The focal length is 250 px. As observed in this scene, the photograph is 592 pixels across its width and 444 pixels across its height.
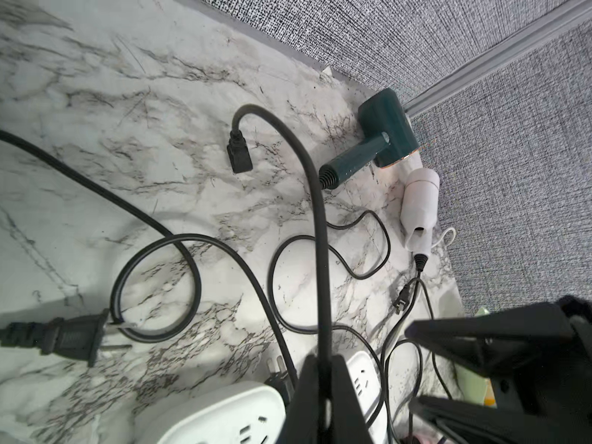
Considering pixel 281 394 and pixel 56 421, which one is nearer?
pixel 281 394

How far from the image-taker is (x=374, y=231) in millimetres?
397

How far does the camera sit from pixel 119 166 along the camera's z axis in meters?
0.186

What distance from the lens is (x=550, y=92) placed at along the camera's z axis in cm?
49.1

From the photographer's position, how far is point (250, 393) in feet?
0.587

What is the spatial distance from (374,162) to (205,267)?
0.354m

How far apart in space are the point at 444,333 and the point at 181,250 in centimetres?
18.0

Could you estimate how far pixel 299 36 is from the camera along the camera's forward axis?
37.7 centimetres

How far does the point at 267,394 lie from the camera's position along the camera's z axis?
0.613 ft

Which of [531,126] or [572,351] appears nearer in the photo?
[572,351]

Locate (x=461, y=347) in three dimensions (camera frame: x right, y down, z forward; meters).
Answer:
(0.095, 0.067, 0.132)

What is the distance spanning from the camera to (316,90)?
37.5 centimetres

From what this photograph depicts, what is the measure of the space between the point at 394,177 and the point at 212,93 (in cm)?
37.6

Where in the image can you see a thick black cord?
[317,215]

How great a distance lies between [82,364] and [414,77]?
704 millimetres

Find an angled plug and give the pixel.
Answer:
(239, 153)

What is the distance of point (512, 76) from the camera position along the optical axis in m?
0.533

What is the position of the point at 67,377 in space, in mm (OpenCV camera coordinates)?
(-124, 80, 147)
